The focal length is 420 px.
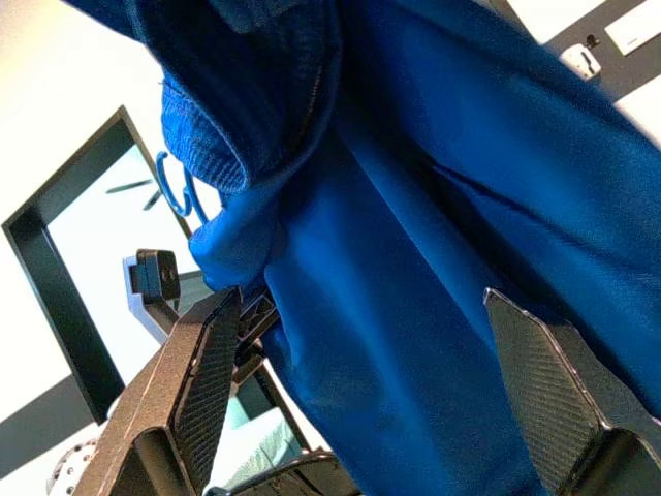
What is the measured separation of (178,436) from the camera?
69mm

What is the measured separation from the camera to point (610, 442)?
67 mm

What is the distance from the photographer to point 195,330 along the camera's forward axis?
8.8 cm

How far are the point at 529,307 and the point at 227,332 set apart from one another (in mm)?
69

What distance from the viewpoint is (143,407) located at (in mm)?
70

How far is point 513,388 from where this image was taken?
0.096 metres

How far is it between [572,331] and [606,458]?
0.077ft

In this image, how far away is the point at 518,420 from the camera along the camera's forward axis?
0.302ft

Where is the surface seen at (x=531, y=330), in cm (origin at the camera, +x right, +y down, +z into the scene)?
(4.3, 1.9, 8.8)

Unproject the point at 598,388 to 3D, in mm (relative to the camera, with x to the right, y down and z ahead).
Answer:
(47, 25, 72)

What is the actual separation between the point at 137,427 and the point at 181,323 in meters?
0.027

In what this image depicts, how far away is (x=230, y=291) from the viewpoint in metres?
0.108

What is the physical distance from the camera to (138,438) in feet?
0.215

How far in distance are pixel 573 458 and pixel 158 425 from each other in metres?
0.071

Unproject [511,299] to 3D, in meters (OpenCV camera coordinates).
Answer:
(0.043, 0.013, 0.098)

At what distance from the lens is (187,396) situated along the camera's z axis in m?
0.073
